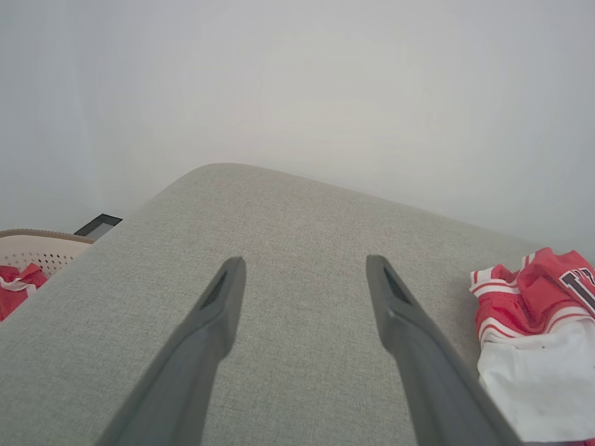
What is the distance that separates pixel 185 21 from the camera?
0.527 metres

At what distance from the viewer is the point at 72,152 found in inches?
27.06

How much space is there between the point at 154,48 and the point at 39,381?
56.6 cm

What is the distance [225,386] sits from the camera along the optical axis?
23.4cm

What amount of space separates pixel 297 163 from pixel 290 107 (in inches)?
4.57

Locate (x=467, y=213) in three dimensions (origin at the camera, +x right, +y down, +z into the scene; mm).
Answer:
(375, -21, 651)

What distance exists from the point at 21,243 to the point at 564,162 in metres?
1.043

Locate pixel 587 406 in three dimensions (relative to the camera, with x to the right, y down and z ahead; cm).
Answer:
(20.4, 13.0, 19.7)

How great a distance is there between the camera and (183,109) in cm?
62.1

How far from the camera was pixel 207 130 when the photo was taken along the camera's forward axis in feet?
2.090

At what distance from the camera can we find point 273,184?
18.74 inches

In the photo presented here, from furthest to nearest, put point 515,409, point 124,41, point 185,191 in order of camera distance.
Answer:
1. point 124,41
2. point 185,191
3. point 515,409

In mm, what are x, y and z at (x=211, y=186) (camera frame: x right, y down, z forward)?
(-127, -53, 453)

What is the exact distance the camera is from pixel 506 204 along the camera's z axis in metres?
0.626

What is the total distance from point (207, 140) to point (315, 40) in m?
0.298

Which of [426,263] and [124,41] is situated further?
[124,41]

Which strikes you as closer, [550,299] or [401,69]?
[550,299]

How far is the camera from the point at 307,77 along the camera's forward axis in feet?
1.779

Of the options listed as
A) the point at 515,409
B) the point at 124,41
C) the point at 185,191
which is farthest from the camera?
the point at 124,41

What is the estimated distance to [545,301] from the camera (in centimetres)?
25.7

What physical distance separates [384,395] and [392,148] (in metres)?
0.473

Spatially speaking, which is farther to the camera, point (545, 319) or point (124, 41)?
point (124, 41)

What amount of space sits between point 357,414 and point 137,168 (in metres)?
0.705
